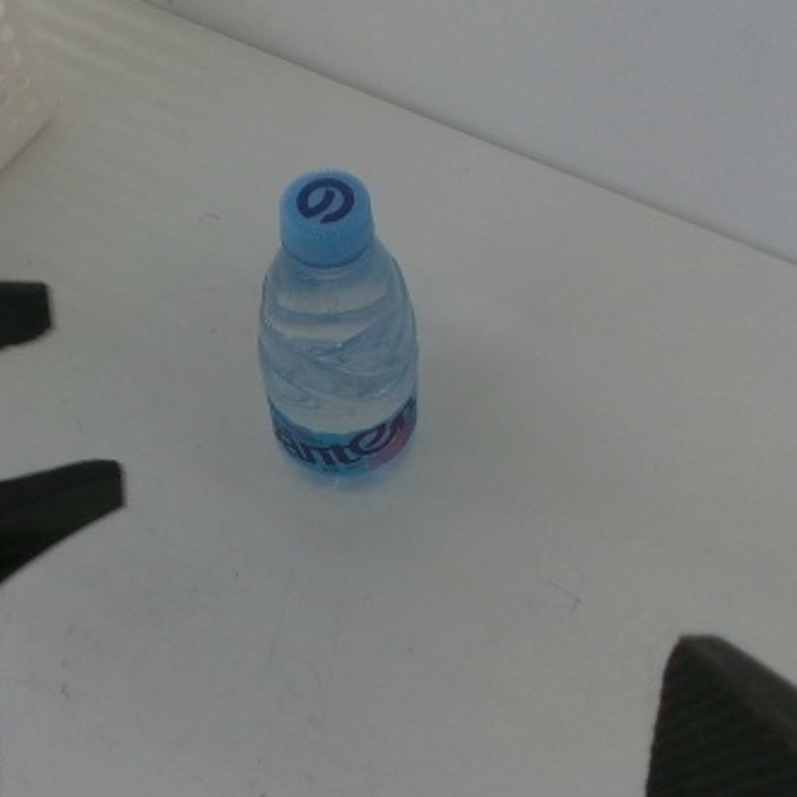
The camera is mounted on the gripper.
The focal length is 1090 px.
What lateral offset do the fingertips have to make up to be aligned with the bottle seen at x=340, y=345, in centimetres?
Approximately 2.3 centimetres to the right.
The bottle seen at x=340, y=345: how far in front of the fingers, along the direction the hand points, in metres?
About 0.294 metres, forward only.
